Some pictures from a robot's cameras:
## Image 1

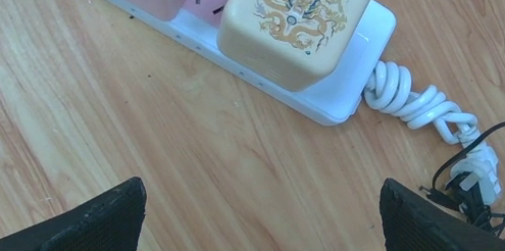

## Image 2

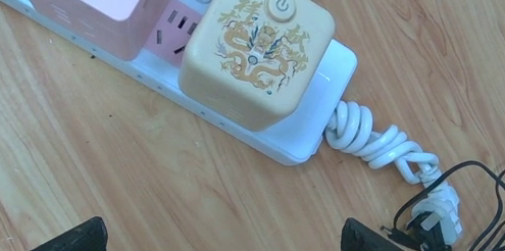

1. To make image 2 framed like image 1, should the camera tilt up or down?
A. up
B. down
B
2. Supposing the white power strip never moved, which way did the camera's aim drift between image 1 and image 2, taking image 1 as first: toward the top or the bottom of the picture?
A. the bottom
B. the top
B
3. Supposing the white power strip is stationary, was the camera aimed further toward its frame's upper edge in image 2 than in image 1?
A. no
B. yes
B
